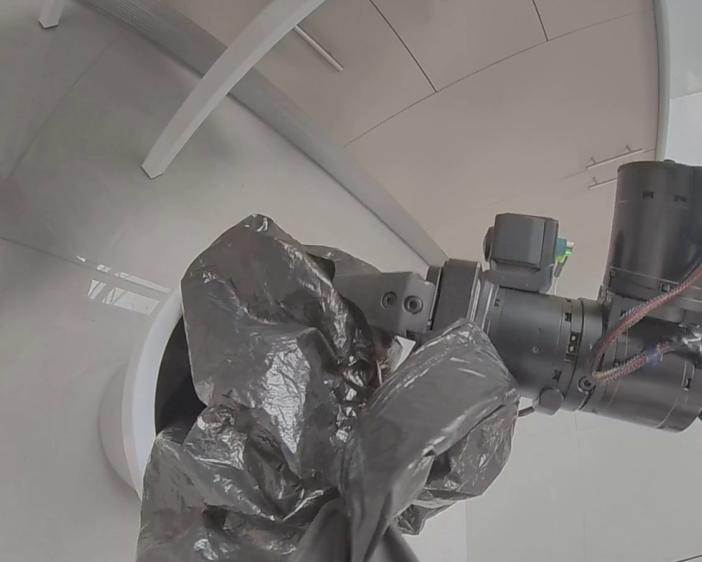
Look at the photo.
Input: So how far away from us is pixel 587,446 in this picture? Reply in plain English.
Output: Pixel 587,446 has a depth from the camera of 74.7 centimeters.
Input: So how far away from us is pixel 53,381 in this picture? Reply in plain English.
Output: Pixel 53,381 has a depth from the camera of 24.5 centimeters.
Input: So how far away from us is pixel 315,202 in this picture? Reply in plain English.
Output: Pixel 315,202 has a depth from the camera of 74.0 centimeters.
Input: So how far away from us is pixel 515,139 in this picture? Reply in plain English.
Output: Pixel 515,139 has a depth from the camera of 64.6 centimeters.
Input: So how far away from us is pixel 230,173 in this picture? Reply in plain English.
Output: Pixel 230,173 has a depth from the camera of 55.5 centimeters.
